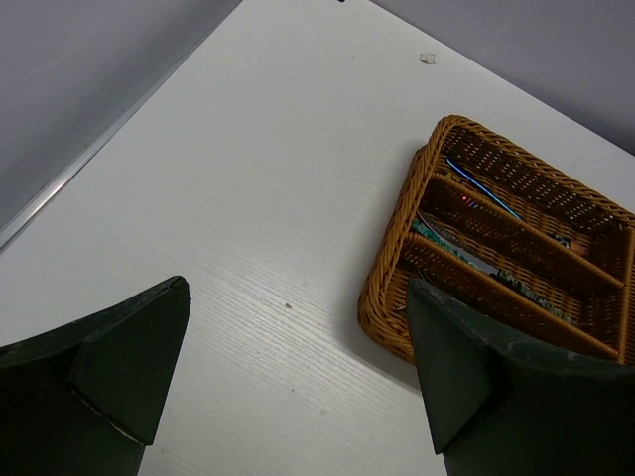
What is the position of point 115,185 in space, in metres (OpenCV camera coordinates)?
(-0.199, -0.057, 0.396)

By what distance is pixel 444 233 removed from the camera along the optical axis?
46.0 centimetres

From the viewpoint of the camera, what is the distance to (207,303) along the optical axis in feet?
1.225

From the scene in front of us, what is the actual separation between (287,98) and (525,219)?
13.47 inches

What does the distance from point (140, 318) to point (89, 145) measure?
1.280ft

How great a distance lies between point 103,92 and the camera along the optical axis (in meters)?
0.426

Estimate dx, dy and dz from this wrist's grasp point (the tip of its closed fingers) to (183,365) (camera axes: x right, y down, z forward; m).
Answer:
(-0.109, 0.094, 0.199)

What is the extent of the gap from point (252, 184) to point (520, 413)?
390 millimetres

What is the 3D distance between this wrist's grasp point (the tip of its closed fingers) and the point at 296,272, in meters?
0.258

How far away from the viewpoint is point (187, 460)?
32.2 cm

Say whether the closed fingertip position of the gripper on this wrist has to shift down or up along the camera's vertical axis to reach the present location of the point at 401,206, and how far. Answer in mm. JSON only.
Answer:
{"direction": "up", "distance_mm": 54}

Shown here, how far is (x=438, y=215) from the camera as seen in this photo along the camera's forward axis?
467mm

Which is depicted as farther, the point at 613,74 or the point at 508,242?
the point at 613,74

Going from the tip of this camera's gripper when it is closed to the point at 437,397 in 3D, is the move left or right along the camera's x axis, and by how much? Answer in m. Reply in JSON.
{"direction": "right", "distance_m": 0.042}

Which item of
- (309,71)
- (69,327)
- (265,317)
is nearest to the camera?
(69,327)

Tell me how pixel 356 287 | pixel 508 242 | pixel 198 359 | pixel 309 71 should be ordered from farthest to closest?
pixel 309 71, pixel 508 242, pixel 356 287, pixel 198 359

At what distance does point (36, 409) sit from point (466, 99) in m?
0.622

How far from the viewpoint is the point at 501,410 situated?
7.4 cm

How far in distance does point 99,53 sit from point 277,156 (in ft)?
0.689

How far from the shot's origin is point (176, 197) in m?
0.406

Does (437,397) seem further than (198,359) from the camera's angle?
No

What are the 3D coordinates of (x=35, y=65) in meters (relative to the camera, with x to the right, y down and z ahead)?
(-0.240, -0.154, 0.336)

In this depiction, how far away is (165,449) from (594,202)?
1.771ft

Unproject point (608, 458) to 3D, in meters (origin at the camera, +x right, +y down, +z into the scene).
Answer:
(0.041, 0.030, 0.053)

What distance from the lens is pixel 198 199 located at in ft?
1.350

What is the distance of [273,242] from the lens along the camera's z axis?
41.3 cm

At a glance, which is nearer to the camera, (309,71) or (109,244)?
(109,244)
